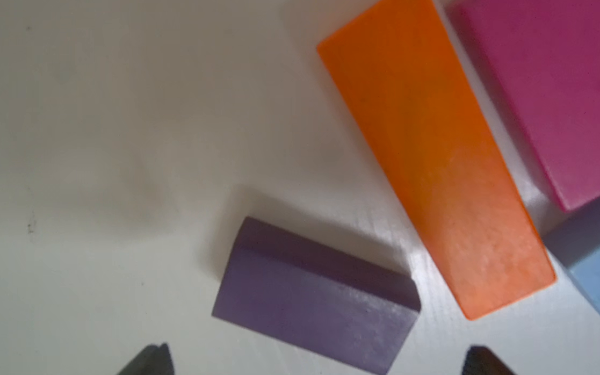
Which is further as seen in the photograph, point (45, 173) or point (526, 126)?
point (45, 173)

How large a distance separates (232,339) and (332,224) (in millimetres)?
59

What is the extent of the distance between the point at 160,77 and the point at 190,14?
0.02 meters

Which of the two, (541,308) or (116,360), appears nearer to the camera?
(541,308)

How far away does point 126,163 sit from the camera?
11.6cm

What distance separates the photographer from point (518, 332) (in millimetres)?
126

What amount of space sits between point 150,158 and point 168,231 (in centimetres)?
2.4

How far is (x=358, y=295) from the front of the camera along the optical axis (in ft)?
0.36

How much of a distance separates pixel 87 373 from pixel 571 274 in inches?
6.97

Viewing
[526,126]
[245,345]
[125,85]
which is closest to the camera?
[526,126]

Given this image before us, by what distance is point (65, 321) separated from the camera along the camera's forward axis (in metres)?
0.14

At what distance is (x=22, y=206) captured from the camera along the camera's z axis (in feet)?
0.41

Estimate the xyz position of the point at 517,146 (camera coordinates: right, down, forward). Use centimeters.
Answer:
(6.2, -1.1, 9.9)

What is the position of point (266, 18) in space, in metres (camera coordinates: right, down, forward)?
(-0.009, -0.043, 0.095)

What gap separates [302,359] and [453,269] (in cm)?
6.7

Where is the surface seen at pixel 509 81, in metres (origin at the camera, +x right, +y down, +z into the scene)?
(0.050, -0.024, 0.082)

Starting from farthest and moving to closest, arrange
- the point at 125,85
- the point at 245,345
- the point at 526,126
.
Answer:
the point at 245,345 → the point at 125,85 → the point at 526,126

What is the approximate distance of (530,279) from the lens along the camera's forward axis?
0.337 feet

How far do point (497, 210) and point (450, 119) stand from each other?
0.03m

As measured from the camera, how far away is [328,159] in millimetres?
109

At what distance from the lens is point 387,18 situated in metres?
0.08

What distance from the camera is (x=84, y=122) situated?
112 mm

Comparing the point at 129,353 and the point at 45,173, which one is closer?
the point at 45,173
